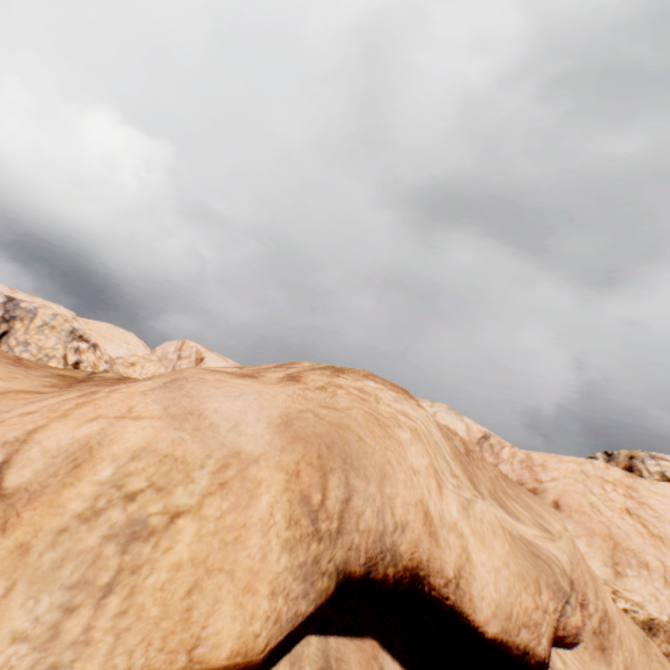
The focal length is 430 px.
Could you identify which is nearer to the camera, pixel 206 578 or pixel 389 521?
pixel 206 578

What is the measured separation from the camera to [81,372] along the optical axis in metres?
8.01

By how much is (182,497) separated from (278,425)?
129 centimetres

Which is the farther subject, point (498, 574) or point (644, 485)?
point (644, 485)

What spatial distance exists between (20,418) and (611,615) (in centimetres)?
1155

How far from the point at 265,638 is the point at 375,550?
1.40 meters

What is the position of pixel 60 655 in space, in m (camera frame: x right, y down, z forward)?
(-1.72, 1.99, 2.84)

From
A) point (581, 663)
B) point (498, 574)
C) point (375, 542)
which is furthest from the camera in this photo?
point (581, 663)

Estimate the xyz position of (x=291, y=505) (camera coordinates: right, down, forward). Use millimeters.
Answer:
(-403, 1540, 4079)

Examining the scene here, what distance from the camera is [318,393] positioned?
5731 millimetres

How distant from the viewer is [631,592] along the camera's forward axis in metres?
21.4

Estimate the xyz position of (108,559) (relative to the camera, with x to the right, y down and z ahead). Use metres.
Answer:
(-1.60, 1.58, 3.16)

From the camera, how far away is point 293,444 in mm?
4501

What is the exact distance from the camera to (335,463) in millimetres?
4634

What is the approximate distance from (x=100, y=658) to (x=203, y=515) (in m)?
1.03

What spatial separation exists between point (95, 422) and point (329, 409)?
2550mm

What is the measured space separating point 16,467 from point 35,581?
976 mm

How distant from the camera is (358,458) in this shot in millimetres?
4934

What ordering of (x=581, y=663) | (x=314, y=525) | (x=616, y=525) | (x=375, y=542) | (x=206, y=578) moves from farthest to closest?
(x=616, y=525) > (x=581, y=663) > (x=375, y=542) > (x=314, y=525) > (x=206, y=578)

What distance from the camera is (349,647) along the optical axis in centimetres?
498

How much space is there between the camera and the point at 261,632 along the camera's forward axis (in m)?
3.53

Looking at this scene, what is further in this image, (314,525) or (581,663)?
(581,663)

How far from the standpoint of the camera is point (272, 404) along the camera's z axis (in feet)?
16.7
